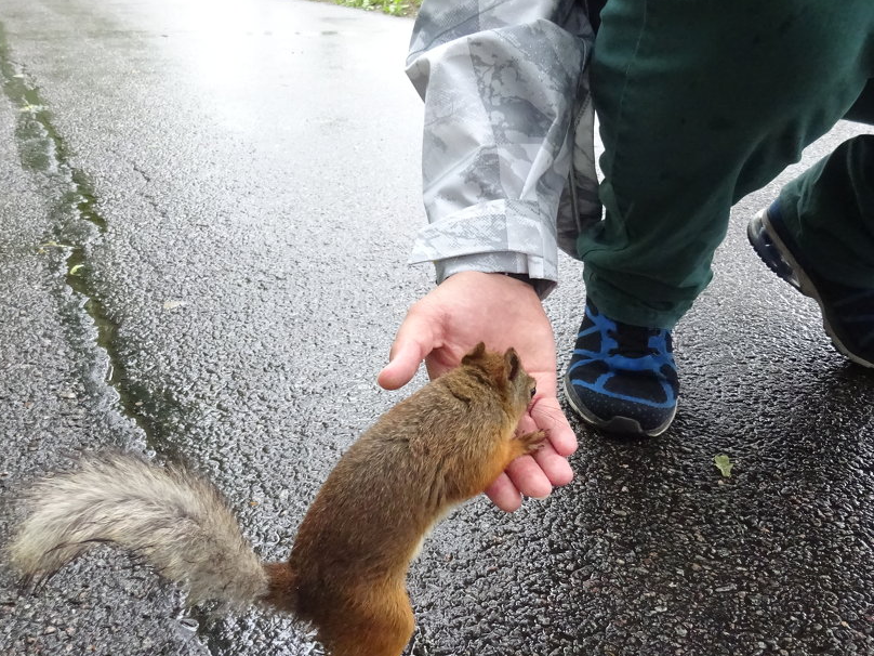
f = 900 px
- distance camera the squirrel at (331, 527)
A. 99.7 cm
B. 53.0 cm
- B
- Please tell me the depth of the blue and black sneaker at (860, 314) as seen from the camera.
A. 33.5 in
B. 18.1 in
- A
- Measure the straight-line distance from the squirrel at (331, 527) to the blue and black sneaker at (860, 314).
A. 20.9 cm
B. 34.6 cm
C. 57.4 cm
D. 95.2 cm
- C
